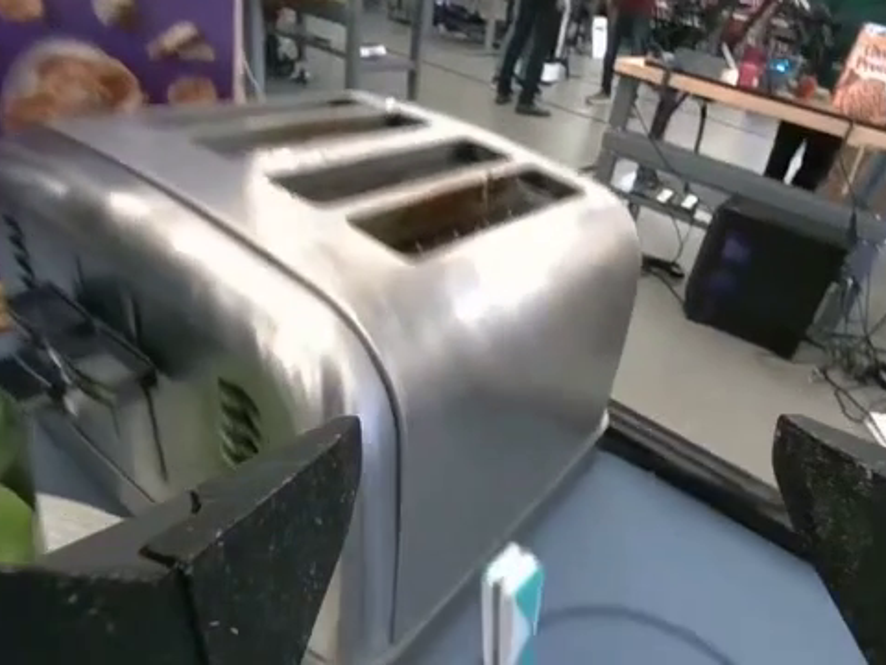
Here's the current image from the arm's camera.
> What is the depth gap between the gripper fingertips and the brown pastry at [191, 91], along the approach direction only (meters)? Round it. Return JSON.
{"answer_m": 0.34}
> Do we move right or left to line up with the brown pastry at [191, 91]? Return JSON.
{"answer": "left"}
